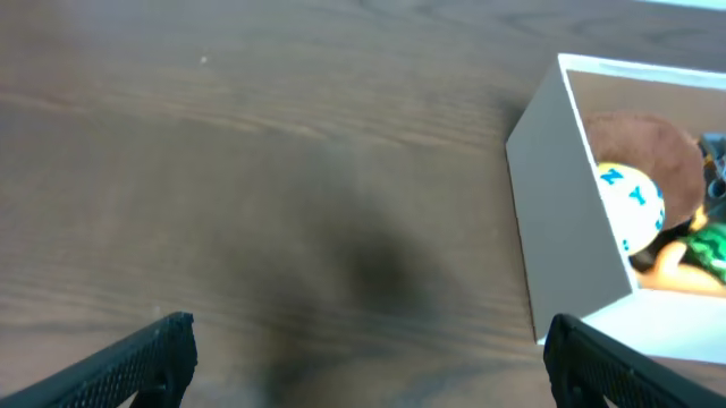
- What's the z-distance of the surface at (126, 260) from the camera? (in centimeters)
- 26.4cm.
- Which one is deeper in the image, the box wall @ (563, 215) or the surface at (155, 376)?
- The box wall @ (563, 215).
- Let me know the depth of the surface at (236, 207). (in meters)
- 0.294m.
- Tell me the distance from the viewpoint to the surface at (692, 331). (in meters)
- 0.203m.
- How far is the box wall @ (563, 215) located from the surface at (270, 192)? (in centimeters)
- 21.8cm.
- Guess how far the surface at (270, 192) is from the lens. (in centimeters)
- 30.5cm.
